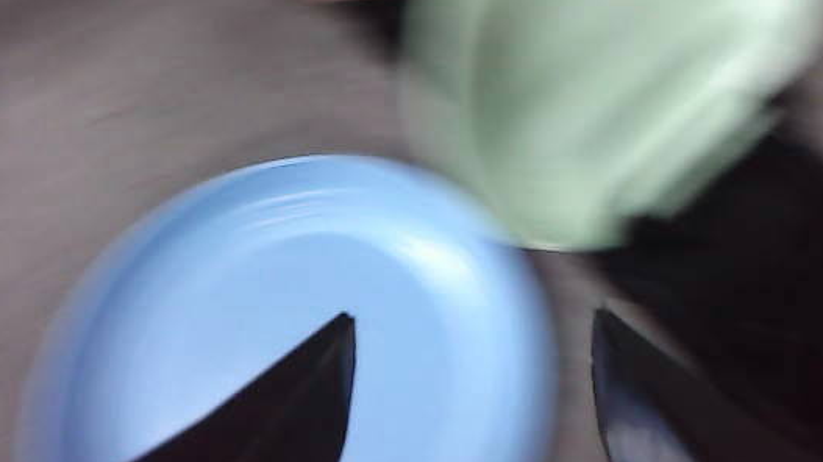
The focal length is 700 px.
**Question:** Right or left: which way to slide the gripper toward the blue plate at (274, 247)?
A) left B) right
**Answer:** A

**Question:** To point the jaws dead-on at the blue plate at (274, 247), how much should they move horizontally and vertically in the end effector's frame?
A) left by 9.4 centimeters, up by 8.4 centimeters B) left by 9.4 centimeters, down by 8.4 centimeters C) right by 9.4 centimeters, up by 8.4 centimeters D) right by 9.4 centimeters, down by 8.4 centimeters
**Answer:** B

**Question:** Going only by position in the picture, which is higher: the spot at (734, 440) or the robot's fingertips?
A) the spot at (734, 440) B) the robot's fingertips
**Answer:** B

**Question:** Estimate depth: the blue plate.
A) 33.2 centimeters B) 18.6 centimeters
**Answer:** A

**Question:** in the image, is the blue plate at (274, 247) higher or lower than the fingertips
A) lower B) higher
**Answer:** B

